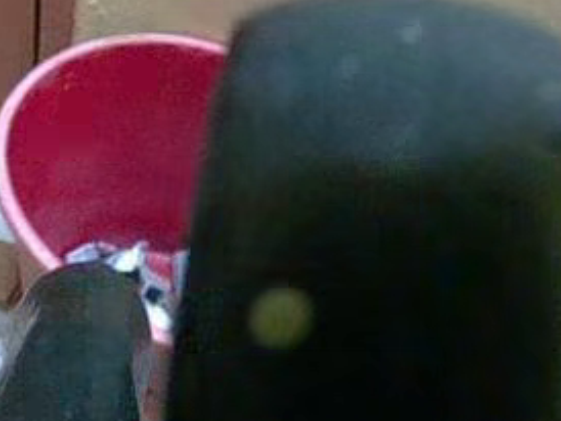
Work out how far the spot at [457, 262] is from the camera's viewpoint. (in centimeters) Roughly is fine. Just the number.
7

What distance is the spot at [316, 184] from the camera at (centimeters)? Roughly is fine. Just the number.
7

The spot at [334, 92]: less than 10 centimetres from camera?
Yes.

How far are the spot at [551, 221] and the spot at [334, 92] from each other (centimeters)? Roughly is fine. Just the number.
2

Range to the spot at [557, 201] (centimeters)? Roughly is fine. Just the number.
8

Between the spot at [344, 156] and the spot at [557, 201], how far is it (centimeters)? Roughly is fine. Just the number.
2

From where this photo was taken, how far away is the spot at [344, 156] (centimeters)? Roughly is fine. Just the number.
7

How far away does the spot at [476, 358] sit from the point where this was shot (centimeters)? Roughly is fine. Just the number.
7

